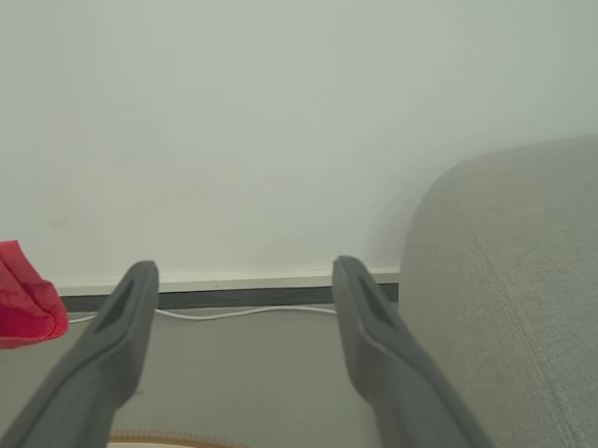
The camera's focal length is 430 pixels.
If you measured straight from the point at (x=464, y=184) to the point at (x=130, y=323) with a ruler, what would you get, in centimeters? 41.0 cm or so.
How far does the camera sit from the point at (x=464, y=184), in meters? Its depth is about 0.442 m.
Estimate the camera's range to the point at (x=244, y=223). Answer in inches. Around 28.2 in.
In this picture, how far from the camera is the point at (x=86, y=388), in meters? Depth: 0.070 m.
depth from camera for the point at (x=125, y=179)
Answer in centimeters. Maybe 67.2 cm.
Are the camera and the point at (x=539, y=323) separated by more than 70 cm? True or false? false
